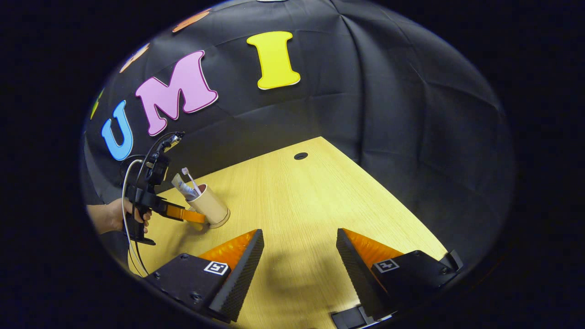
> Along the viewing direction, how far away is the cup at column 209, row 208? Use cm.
32.0 cm
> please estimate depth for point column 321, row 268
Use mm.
185 mm
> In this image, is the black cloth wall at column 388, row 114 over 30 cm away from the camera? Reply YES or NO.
YES
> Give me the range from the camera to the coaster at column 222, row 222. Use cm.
33.7 cm
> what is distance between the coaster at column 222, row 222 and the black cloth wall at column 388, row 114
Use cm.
71.4 cm
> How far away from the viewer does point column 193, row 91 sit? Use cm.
38.3 cm
